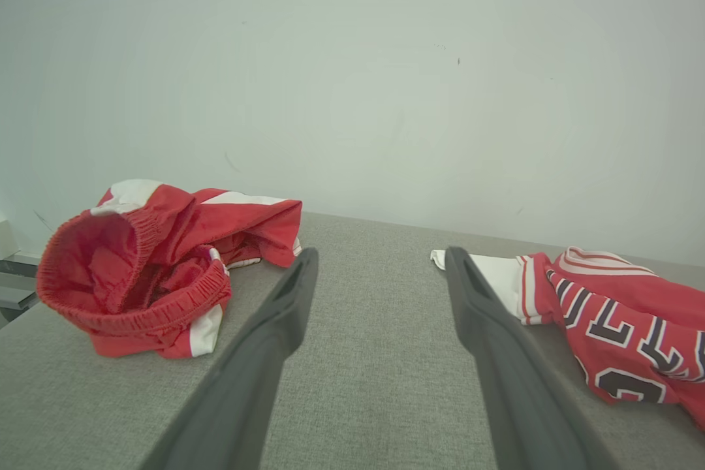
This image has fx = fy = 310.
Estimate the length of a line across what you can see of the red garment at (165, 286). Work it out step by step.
Real span ~ 12.3 cm
Edge pixels: (157, 351), (178, 188)
Span in the image = sqrt((178 - 157)**2 + (351 - 188)**2) = 164 px
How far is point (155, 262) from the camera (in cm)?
23.4
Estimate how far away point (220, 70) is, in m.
0.53
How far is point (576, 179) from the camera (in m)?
0.59
